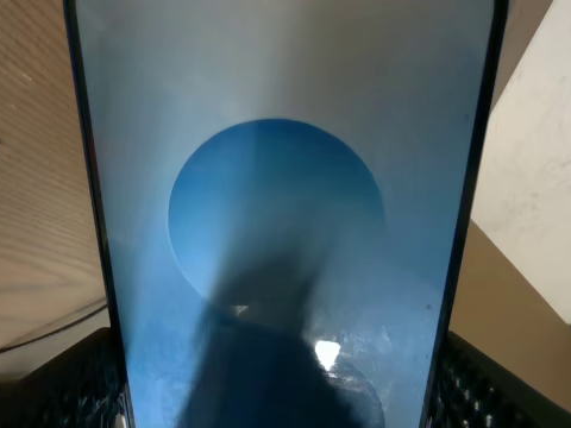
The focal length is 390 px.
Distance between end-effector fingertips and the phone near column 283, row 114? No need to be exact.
about 6 centimetres
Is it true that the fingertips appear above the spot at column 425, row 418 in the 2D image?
yes
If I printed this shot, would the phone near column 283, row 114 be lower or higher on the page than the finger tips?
higher
